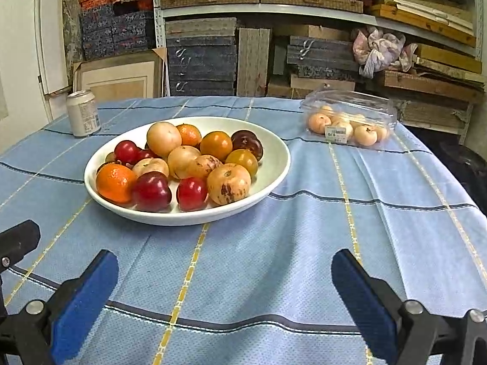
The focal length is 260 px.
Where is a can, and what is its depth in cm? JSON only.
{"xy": [83, 113], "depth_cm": 45.2}
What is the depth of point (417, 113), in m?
1.049
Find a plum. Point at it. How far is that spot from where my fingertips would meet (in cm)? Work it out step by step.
Where the fingertips would meet: pixel (225, 251), depth: about 12.9 cm
Plum: pixel (152, 191), depth: about 24.5 cm
Ahead = object depth - fingertip depth = 24.5 - 12.9 = 11.6 cm
Right of the fingertips: about -7.0 cm
Down from the fingertips: about -2.5 cm
Straight-line distance = sqrt(ahead^2 + right^2 + down^2) = sqrt(11.6^2 + (-7.0)^2 + (-2.5)^2) = 13.8 cm
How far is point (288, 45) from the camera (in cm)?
117.2
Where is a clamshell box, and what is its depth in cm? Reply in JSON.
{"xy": [351, 117], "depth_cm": 42.0}
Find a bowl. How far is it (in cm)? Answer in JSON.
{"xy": [275, 159], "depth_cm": 32.0}
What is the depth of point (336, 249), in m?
0.220
